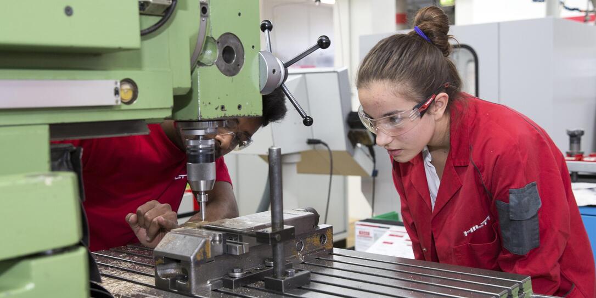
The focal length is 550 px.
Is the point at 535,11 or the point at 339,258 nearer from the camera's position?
the point at 339,258

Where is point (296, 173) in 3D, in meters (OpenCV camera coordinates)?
(-0.01, 0.13, 2.94)

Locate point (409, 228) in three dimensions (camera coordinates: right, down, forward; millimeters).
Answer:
(307, 218, 1528)

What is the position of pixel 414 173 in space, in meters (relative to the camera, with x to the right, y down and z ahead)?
(0.31, 0.06, 1.47)

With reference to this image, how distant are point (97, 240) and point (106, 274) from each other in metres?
0.47

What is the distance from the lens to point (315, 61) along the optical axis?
15.6 ft

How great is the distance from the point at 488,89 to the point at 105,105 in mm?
2059

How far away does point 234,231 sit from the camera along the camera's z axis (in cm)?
103

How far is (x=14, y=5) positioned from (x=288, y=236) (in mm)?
571

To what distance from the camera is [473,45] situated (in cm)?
250

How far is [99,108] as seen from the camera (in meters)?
0.80

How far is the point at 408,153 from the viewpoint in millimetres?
1369

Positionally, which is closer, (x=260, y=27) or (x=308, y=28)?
(x=260, y=27)

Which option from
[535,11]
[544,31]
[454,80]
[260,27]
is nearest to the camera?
[260,27]

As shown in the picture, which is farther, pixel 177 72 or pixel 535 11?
pixel 535 11

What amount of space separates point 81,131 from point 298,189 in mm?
2405

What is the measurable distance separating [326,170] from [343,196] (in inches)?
64.4

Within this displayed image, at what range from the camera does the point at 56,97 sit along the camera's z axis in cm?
74

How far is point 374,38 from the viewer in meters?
2.68

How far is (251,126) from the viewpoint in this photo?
1420 millimetres

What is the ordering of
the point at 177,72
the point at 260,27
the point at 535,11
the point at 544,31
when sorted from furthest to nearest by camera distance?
the point at 535,11 > the point at 544,31 > the point at 260,27 > the point at 177,72

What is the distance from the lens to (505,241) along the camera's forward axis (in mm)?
1207

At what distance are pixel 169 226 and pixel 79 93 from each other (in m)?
0.61
